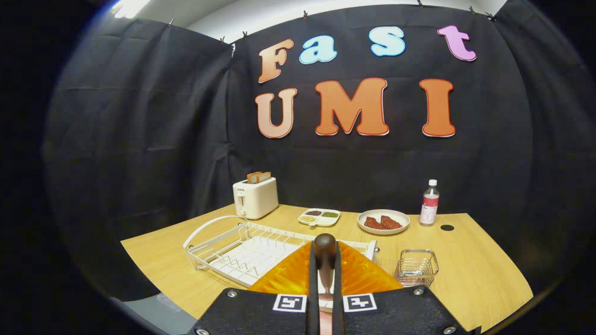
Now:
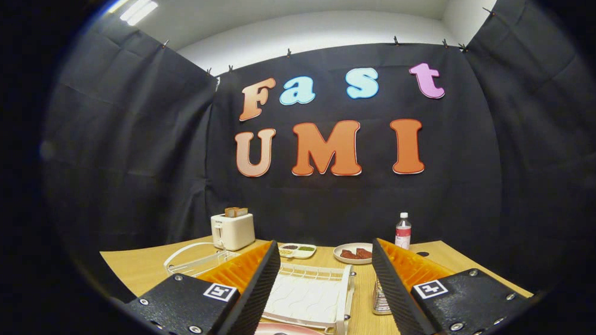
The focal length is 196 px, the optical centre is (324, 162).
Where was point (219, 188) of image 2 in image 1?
[242, 152]
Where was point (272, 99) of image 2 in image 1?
[291, 59]
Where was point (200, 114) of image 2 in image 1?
[217, 81]
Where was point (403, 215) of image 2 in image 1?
[432, 183]
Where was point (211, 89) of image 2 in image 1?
[226, 56]
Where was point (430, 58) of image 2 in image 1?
[458, 22]
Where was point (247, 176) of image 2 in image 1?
[269, 138]
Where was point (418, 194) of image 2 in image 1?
[448, 159]
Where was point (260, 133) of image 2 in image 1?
[280, 93]
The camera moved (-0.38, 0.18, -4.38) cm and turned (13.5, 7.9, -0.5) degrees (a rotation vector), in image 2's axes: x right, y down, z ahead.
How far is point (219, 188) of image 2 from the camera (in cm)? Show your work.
Same point in image 1: (242, 152)
Lens distortion: too large to triangulate
Estimated depth ≈ 105.4 cm
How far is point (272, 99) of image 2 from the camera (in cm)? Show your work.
Same point in image 1: (291, 59)
Lens distortion: too large to triangulate
Estimated depth ≈ 108.8 cm
